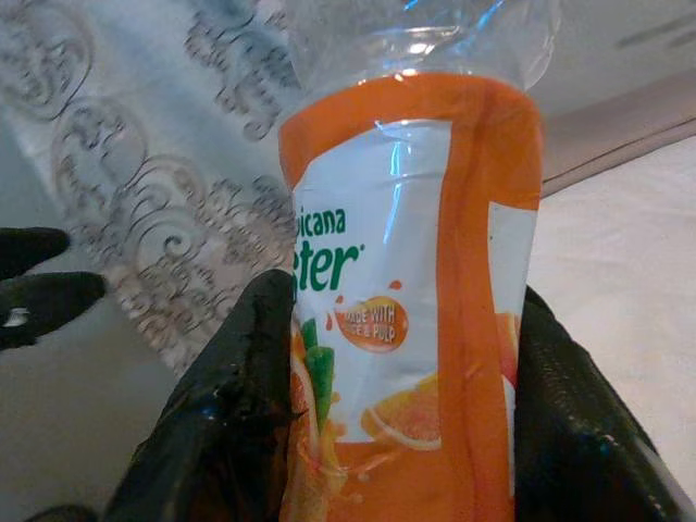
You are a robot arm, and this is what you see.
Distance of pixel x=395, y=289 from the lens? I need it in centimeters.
Approx. 6.2 cm
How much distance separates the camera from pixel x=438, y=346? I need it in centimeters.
Approx. 6.1 cm
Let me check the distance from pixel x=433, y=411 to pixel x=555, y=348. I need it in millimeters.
Approx. 21 mm
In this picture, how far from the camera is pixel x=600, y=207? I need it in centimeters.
Approx. 47.0 cm
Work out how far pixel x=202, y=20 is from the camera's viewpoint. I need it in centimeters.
Approx. 37.3 cm
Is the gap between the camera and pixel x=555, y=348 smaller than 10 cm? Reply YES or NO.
YES
